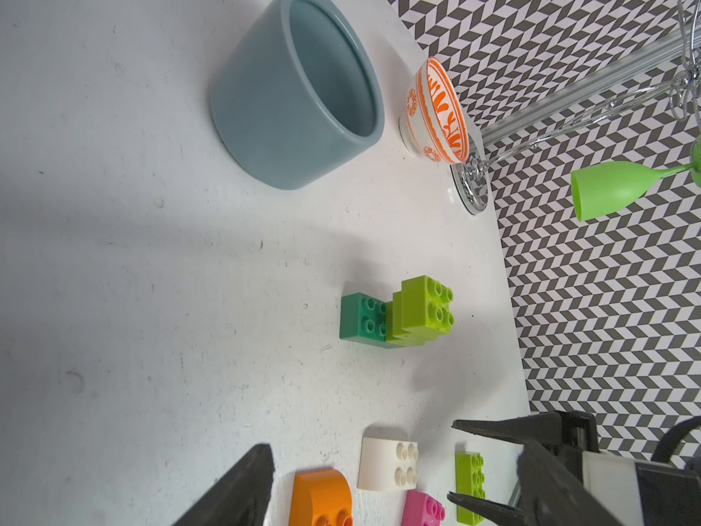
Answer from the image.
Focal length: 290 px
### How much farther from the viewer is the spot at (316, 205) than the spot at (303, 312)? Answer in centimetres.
3.4

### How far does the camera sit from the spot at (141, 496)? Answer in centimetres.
12.3

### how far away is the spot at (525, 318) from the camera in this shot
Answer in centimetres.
68.2

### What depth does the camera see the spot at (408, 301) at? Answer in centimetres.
20.0

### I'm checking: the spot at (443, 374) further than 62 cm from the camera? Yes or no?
no

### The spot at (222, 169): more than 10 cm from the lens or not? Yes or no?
yes

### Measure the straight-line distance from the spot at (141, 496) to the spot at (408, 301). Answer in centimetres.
16.1

